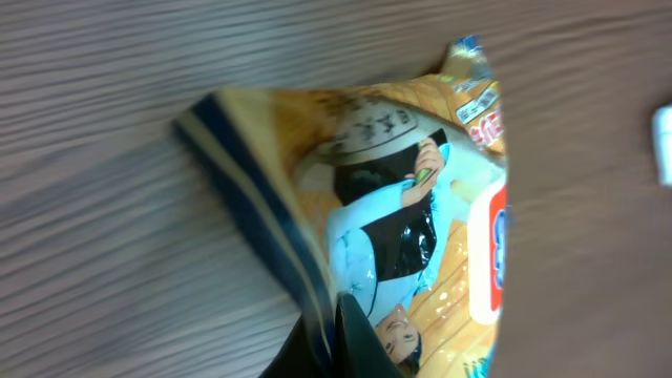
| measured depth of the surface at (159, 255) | 195 mm |
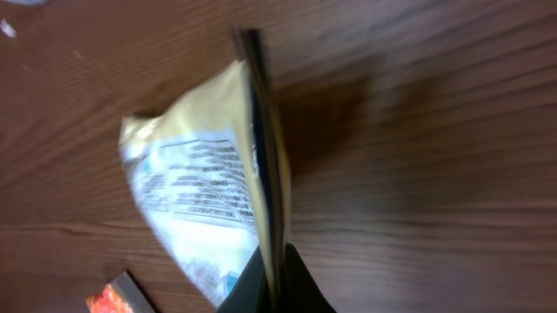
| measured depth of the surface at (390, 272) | 196 mm |
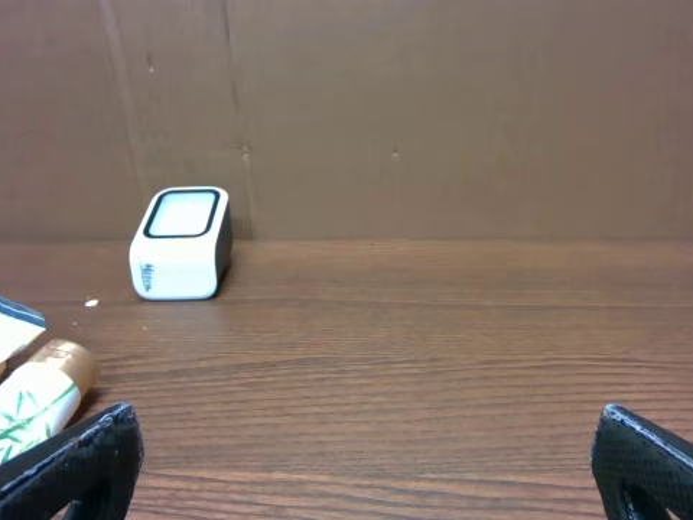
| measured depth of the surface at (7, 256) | 638 mm |
